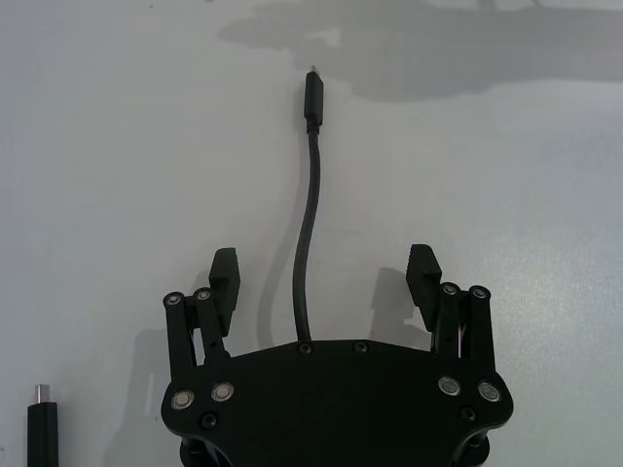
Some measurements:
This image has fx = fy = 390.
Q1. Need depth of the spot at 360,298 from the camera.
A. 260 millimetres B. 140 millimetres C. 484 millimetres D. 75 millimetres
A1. B

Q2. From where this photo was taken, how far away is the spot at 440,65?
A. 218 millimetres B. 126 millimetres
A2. A

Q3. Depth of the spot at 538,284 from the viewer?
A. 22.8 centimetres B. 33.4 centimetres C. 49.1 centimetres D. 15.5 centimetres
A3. D

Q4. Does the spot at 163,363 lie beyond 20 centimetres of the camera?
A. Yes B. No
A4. B

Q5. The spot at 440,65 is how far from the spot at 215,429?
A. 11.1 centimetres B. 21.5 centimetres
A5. B

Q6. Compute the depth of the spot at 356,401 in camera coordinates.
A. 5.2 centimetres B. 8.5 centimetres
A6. B

